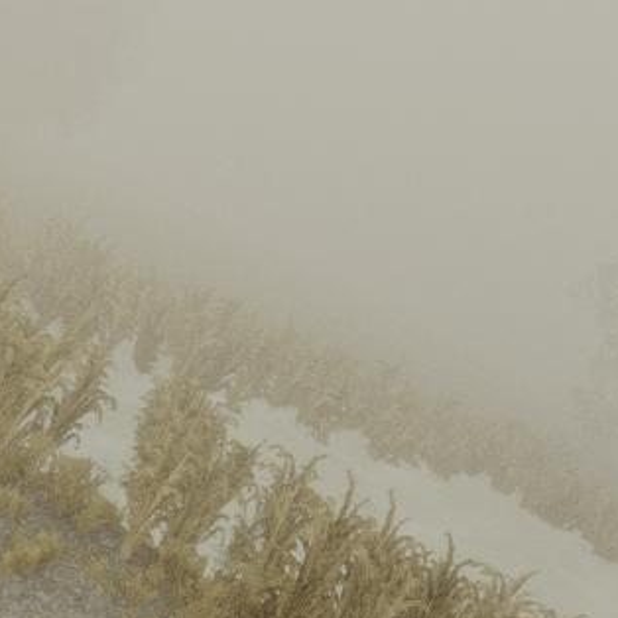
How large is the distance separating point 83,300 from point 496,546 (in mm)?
12202

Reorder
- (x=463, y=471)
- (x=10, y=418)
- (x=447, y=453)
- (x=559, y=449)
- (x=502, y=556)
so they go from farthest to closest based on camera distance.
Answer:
(x=559, y=449), (x=463, y=471), (x=447, y=453), (x=502, y=556), (x=10, y=418)

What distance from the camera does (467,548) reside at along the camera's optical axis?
52.2 feet

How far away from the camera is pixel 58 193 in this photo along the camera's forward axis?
29.7 m

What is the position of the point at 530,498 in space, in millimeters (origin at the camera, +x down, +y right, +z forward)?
(5578, 6379, 19953)

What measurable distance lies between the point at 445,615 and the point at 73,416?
17.6ft

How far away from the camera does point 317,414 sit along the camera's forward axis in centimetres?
1652

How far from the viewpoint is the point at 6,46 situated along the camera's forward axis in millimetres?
32721

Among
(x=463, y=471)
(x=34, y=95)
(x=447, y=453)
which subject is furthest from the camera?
(x=34, y=95)

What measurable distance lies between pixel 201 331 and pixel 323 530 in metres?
7.88

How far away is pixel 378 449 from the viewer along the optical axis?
1662cm

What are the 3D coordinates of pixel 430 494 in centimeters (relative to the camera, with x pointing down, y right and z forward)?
(503, 315, 1800)

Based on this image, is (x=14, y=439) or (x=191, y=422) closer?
(x=14, y=439)

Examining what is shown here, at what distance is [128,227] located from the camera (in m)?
29.9

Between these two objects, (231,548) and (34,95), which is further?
(34,95)

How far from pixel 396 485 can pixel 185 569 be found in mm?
10837

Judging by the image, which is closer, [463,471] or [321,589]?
[321,589]

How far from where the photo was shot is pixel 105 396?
9004 millimetres

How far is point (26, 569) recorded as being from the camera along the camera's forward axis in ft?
19.8

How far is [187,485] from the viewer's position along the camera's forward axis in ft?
29.8

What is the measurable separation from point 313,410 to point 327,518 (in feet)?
29.0
